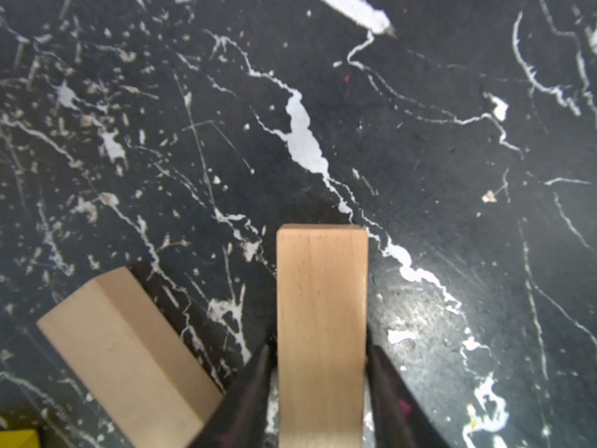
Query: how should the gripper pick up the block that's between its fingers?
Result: Center the fingers on its two long sides and close gently so it doesn't twist.
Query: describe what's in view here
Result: Two plain tan blocks, which look wooden, rest on a black surface with white marble-like veins. One is upright in the frame between dark, blurry gripper fingers, and the other lies at an angle to its left. Part of something yellow shows in the bottom left corner.
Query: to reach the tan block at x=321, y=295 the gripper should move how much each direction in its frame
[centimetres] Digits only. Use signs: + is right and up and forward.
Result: [-0.1, 3.2, -0.1]
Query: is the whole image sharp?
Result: No, the gripper fingers at the bottom are blurry, while the tabletop veins are fairly clear.
